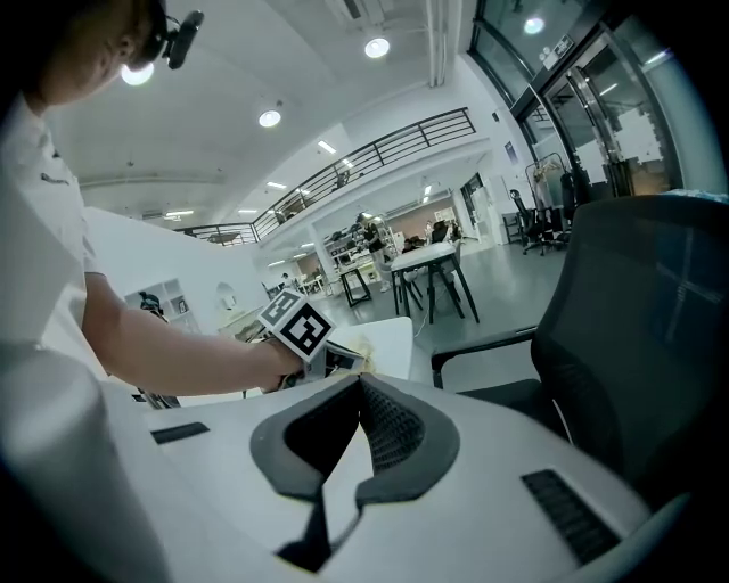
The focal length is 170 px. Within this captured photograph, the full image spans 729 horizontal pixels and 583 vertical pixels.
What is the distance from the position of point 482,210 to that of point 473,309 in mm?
4365

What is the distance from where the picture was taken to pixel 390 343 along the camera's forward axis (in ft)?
1.581

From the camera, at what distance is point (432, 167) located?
366.4cm

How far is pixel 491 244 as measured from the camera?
4.187 metres

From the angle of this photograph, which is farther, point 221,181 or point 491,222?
point 221,181

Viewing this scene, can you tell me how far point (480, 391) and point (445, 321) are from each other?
135.5 cm

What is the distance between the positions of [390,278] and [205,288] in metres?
3.400

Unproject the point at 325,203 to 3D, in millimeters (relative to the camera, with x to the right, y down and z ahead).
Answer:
(-1035, -2414, 4609)

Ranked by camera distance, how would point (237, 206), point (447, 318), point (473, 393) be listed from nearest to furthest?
point (473, 393) < point (447, 318) < point (237, 206)

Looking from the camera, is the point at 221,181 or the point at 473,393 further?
the point at 221,181

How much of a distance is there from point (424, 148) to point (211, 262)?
558.5 centimetres

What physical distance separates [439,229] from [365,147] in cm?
308.9

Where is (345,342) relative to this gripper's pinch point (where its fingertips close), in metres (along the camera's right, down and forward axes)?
(-0.048, 0.140, 0.481)

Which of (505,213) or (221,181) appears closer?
(505,213)

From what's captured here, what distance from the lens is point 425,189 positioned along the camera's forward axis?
5.473 m

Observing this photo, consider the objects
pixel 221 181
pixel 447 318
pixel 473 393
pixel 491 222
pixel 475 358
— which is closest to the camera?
pixel 473 393

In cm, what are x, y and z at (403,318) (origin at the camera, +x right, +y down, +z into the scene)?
(15.0, 11.0, 59.7)

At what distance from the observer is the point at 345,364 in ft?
0.916

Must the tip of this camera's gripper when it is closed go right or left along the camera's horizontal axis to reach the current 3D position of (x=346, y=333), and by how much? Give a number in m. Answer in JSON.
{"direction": "left", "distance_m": 0.050}

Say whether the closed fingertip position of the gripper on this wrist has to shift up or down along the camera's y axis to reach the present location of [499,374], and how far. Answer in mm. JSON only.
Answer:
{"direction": "down", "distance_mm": 542}

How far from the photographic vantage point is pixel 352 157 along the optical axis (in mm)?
4425

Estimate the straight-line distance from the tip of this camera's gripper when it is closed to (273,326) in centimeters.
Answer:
13.9

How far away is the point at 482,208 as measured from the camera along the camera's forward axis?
13.525ft

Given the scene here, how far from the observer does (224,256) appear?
3.291 m

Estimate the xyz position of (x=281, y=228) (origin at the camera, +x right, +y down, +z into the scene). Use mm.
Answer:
(-2641, -1967, 5288)

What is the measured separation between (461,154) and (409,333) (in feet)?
16.212

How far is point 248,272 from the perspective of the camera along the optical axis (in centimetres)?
386.9
